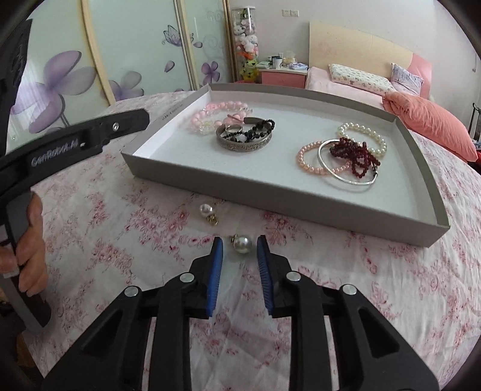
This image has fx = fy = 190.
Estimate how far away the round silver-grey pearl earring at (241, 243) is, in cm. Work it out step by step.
Physical size ≈ 1.4 cm
Edge pixels: (232, 243), (252, 243)
Apparent size = 252 - 232 = 20 px
Depth = focal length * physical size / apparent size = 190 * 1.4 / 20 = 13.3 cm
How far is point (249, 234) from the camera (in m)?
0.136
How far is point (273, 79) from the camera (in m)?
1.556
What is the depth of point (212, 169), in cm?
18.3
